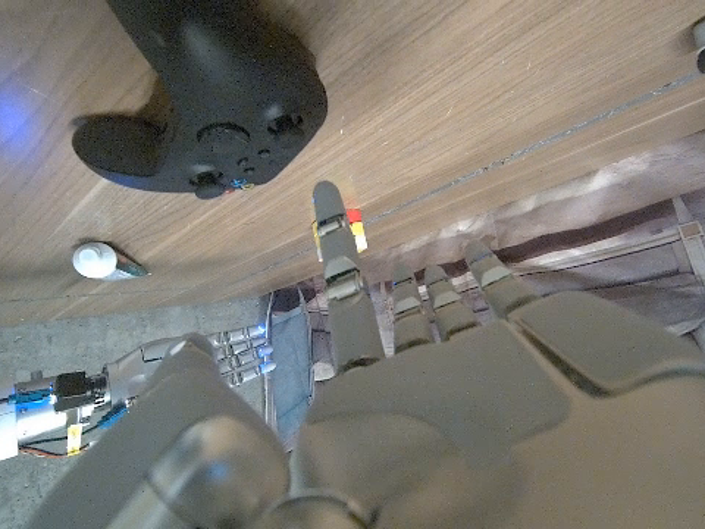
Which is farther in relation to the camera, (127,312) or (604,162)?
(127,312)

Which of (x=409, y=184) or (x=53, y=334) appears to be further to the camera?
(x=53, y=334)

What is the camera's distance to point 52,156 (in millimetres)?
244

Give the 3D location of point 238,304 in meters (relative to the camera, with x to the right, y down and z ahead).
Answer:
(-0.379, 0.127, 1.149)

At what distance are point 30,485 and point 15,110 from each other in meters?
0.807

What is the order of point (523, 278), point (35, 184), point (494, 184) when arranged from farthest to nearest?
point (523, 278), point (494, 184), point (35, 184)

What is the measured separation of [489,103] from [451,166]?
126mm

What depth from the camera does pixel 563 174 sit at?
1.780 feet

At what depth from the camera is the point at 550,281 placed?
23.65 inches

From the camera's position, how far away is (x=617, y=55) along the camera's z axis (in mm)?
250

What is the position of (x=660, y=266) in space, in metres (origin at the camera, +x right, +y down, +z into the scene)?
(0.534, 0.003, 0.513)

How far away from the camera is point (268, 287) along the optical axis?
102.8 centimetres

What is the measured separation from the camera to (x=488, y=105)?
28.5cm

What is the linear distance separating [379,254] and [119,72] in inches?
27.04

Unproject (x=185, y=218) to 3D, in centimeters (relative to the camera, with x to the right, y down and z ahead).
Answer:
(-18.5, -4.7, 39.2)

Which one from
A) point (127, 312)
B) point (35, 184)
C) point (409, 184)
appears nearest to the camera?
point (35, 184)

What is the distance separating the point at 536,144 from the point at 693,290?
1.278 ft

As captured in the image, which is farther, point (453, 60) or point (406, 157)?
point (406, 157)

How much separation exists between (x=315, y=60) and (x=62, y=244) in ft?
1.184

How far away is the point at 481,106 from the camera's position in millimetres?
285

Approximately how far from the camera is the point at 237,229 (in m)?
0.467

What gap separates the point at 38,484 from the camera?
0.703 metres

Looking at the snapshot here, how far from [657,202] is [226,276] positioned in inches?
33.29
